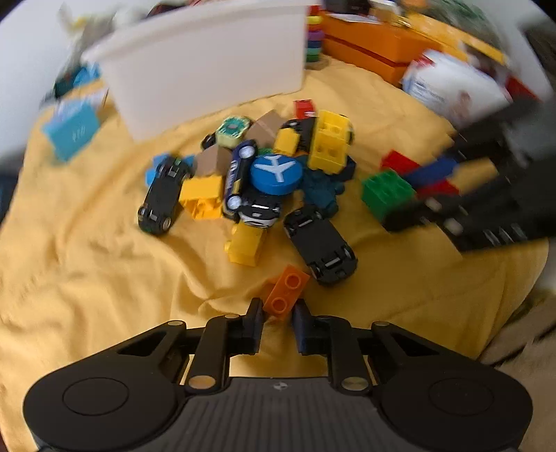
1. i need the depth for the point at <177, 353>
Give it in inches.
3.1
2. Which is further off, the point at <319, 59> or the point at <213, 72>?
point at <319, 59>
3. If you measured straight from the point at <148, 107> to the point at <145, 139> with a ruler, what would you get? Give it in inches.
1.7
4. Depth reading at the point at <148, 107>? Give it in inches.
9.3
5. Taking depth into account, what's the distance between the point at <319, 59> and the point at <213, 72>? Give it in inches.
9.8
